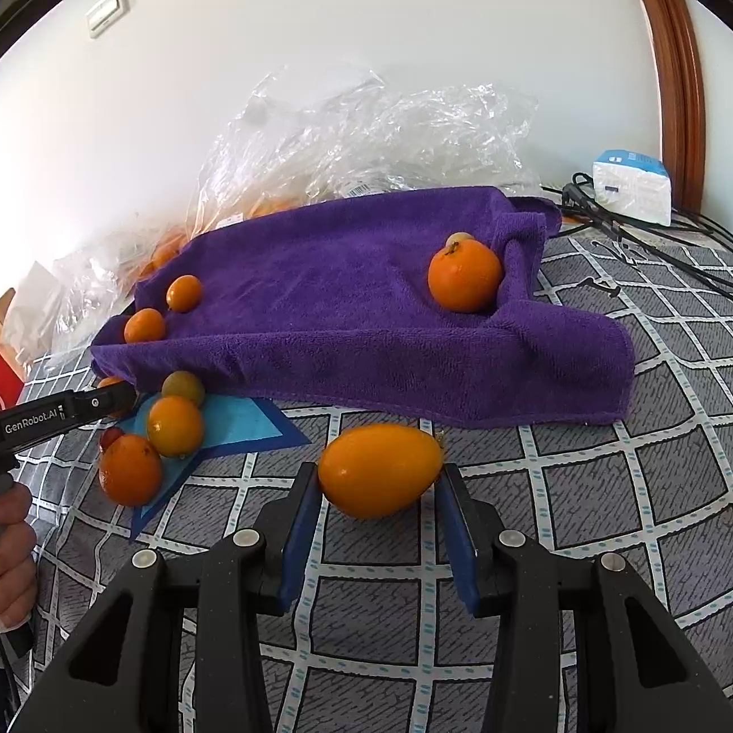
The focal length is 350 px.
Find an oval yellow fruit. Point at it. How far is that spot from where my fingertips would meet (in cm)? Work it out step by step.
Where the fingertips would meet: pixel (381, 479), depth ~ 12.9 cm
Oval yellow fruit: pixel (381, 468), depth ~ 10.2 cm
Forward = object depth - fingertip depth = 10.2 - 12.9 = -2.7 cm
Right of the fingertips ~ 0.0 cm
Down from the fingertips ~ -1.1 cm
Distance = sqrt(forward**2 + right**2 + down**2) = sqrt((-2.7)**2 + 0.0**2 + (-1.1)**2) = 2.9 cm
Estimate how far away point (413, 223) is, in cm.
28.3
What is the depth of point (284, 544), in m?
0.075
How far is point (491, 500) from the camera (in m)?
0.120
